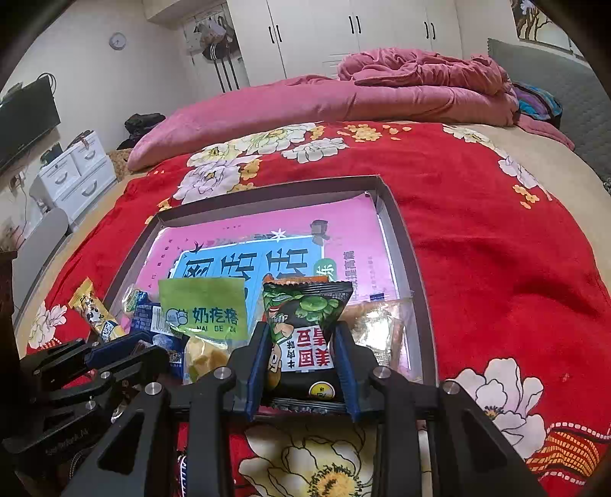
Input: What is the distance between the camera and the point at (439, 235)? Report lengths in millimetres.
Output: It's roughly 187 millimetres from the lens.
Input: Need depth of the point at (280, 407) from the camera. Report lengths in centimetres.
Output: The depth is 9.1 centimetres.
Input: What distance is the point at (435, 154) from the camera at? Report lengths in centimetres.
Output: The camera is 27.8 centimetres from the point at (435, 154).
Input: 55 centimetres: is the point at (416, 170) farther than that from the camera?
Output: No.
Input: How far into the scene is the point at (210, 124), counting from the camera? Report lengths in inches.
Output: 20.0 inches, roughly.
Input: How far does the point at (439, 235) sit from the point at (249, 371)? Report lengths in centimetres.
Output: I get 19.3 centimetres.
